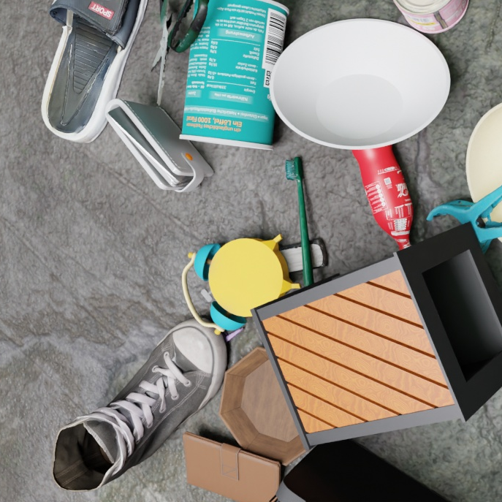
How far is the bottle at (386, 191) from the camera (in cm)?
68.7
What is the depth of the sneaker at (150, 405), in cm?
76.0
